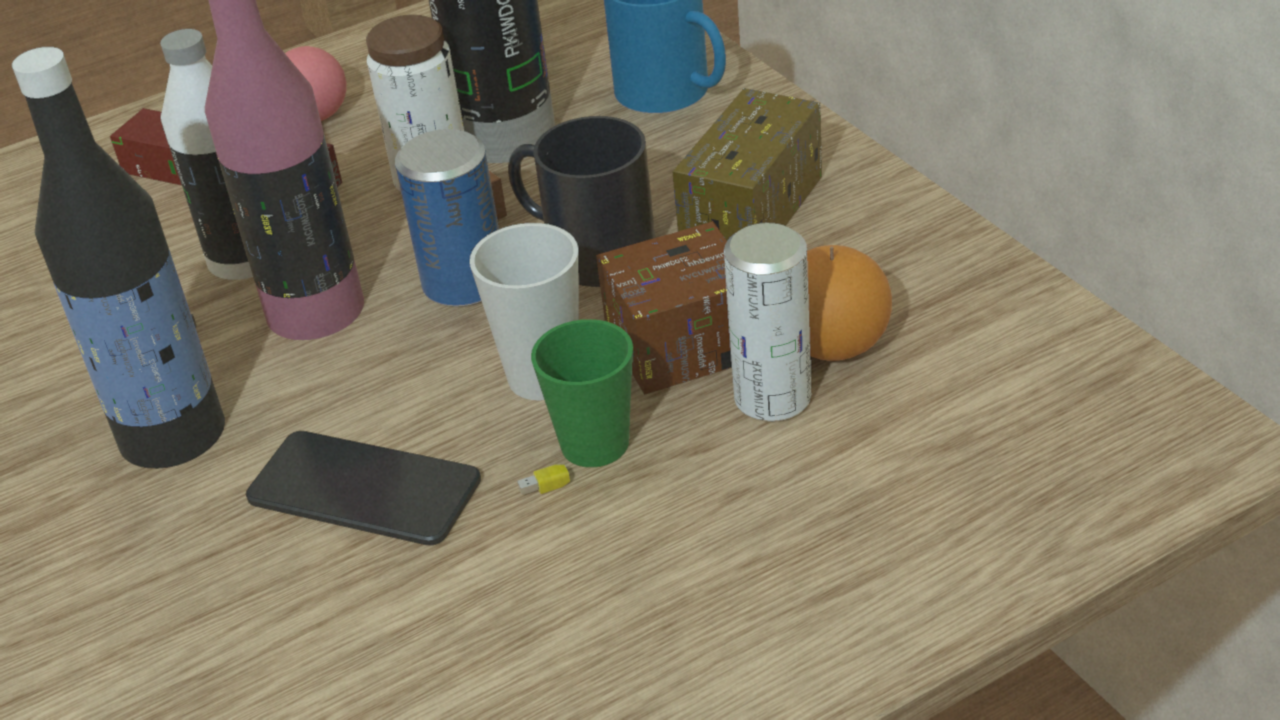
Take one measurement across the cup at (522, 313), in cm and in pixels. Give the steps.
Physical size ≈ 6.4 cm
Opposite edges: (489, 324), (578, 296)
Apparent size = sqrt((578 - 489)^2 + (324 - 296)^2) = 93 px
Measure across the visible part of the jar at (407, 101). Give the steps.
Physical size ≈ 6.4 cm
Opposite edges: (377, 108), (456, 91)
Apparent size = sqrt((456 - 377)^2 + (108 - 91)^2) = 81 px
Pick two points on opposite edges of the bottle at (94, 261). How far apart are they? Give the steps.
Physical size ≈ 7.4 cm
Opposite edges: (52, 278), (163, 235)
Apparent size = sqrt((163 - 52)^2 + (278 - 235)^2) = 119 px
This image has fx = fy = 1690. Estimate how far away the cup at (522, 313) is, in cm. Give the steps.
Depth = focal length * physical size / apparent size = 1690 * 6.4 / 93 = 116.3 cm
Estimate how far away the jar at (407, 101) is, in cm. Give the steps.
Depth = focal length * physical size / apparent size = 1690 * 6.4 / 81 = 133.5 cm
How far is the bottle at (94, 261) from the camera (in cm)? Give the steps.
Depth = focal length * physical size / apparent size = 1690 * 7.4 / 119 = 105.1 cm
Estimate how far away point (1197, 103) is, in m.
1.314
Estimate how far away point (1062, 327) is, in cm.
120.0
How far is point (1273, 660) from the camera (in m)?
1.511
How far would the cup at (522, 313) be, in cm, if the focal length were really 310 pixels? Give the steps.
Depth = focal length * physical size / apparent size = 310 * 6.4 / 93 = 21.3 cm
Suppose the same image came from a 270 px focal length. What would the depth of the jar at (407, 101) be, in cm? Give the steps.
Depth = focal length * physical size / apparent size = 270 * 6.4 / 81 = 21.3 cm
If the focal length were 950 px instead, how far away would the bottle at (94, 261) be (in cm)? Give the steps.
Depth = focal length * physical size / apparent size = 950 * 7.4 / 119 = 59.1 cm
